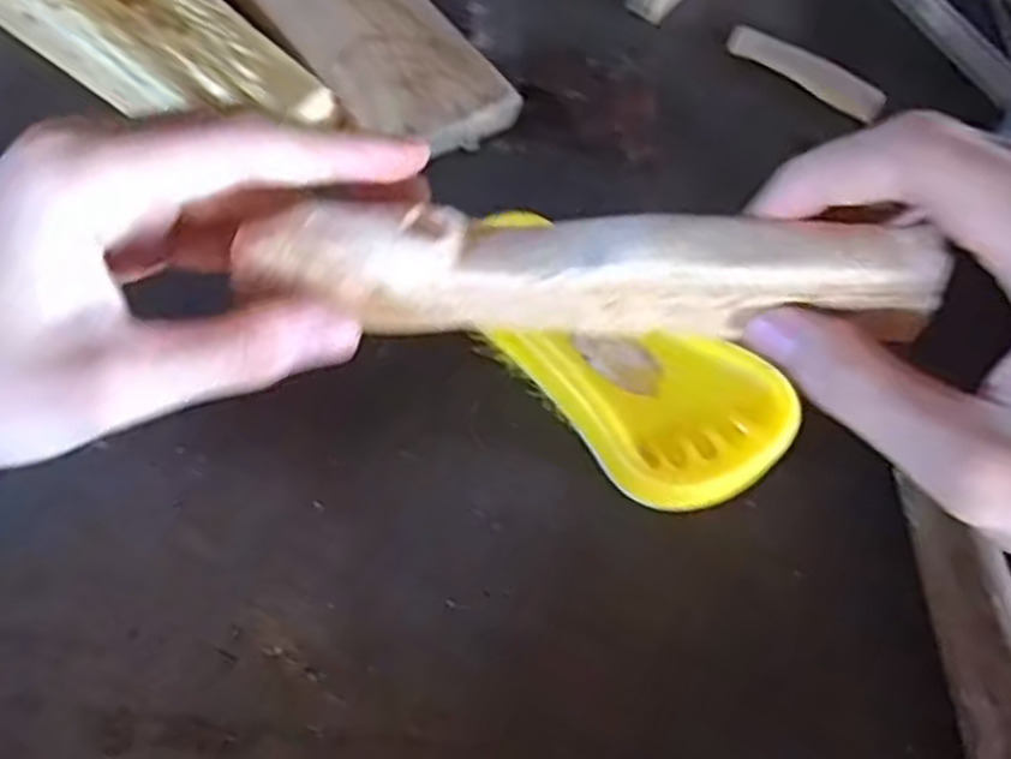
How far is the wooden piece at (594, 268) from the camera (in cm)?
23.3
